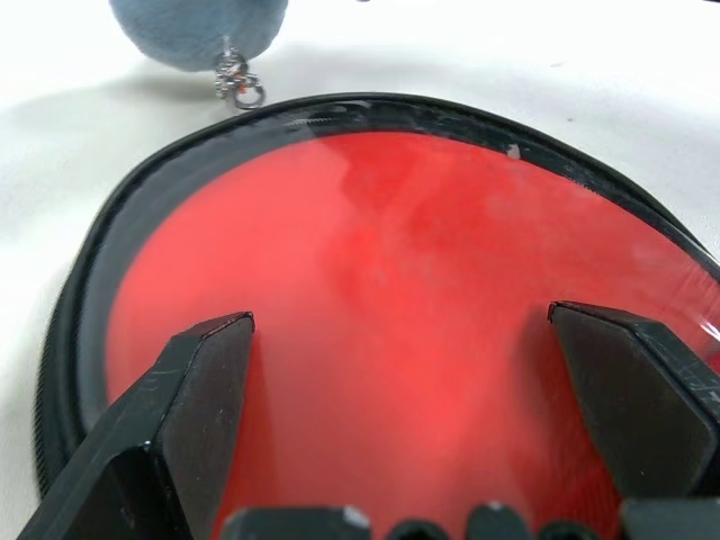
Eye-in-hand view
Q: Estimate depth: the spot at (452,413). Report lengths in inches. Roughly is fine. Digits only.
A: 4
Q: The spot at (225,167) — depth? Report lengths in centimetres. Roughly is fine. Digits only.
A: 14
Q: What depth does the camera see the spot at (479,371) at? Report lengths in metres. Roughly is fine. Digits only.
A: 0.10
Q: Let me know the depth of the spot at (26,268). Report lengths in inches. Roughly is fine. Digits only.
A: 5
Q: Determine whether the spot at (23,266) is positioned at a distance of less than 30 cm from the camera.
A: yep
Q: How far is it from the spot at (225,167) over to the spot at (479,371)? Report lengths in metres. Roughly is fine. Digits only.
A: 0.10
